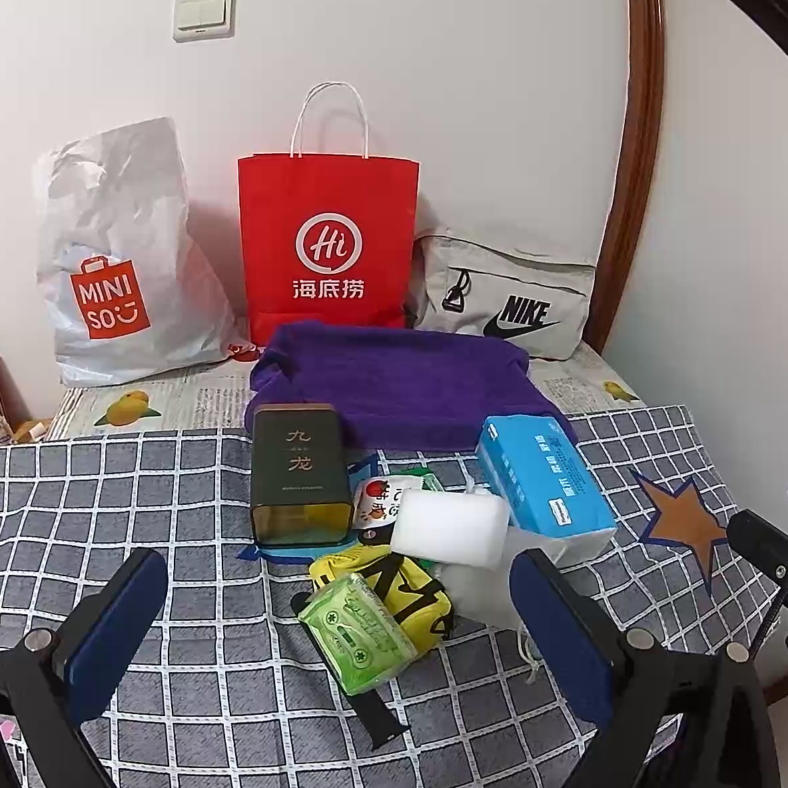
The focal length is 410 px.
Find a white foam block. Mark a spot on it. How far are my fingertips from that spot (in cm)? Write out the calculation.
Where the fingertips would meet: at (338, 541), depth ≈ 13.1 cm
White foam block: at (440, 526), depth ≈ 28.2 cm
Forward = object depth − fingertip depth = 28.2 − 13.1 = 15.1 cm
Right of the fingertips ≈ 7.3 cm
Down from the fingertips ≈ 3.1 cm
Distance = √(forward² + right² + down²) = √(15.1² + 7.3² + 3.1²) = 17.1 cm
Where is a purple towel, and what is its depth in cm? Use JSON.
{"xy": [399, 388], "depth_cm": 51.9}
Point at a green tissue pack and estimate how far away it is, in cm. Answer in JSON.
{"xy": [366, 649], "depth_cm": 23.8}
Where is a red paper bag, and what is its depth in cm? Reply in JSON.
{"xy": [326, 226], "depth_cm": 47.6}
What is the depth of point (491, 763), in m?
0.205
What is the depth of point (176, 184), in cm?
36.8
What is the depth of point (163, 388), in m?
0.503
